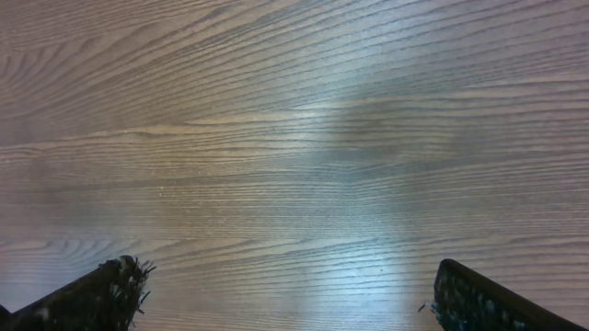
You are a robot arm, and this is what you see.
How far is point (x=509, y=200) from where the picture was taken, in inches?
12.1 in

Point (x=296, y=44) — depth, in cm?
31.9 cm

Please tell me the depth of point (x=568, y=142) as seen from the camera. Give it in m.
0.284 m

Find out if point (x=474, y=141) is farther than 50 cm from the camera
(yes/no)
No

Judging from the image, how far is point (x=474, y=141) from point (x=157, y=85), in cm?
36.6 cm

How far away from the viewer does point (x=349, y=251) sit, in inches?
14.4 in

